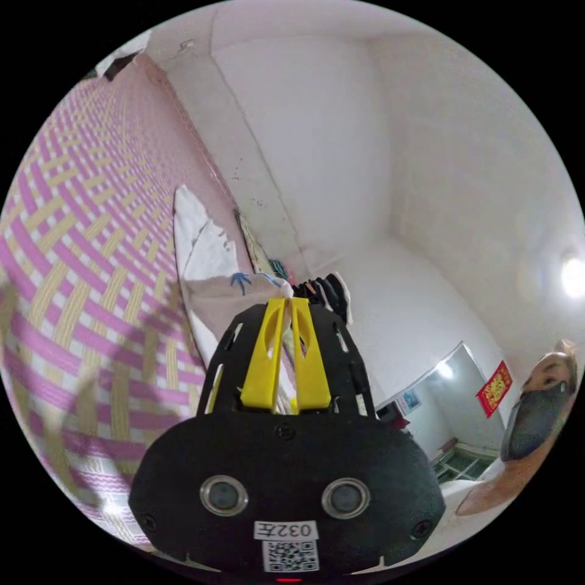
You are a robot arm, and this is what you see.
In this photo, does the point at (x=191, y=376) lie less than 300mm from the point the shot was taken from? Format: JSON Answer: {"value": true}
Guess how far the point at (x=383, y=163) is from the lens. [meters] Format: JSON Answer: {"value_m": 1.853}
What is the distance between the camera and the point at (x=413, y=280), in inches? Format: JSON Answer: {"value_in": 97.2}
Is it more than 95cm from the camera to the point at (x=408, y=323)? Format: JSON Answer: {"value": true}
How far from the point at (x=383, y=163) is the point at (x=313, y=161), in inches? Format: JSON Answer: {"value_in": 44.8}
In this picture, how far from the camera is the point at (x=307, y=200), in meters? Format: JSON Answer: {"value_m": 2.127}
